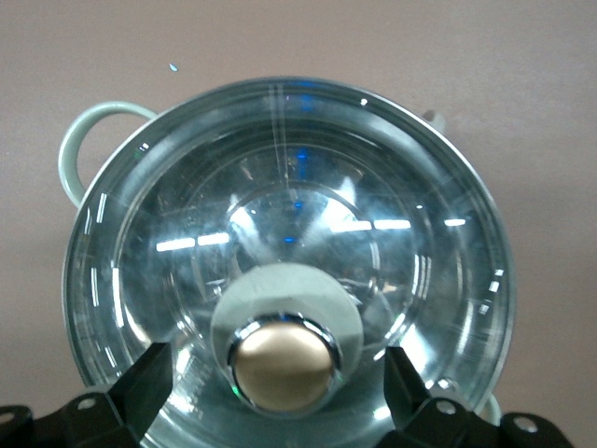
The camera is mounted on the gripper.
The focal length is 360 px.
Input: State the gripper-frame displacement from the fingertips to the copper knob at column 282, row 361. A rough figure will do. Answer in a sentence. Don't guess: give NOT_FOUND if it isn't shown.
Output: The hand-frame displacement from the fingertips to the copper knob at column 282, row 361 is 0 centimetres right, 1 centimetre up and 3 centimetres back.
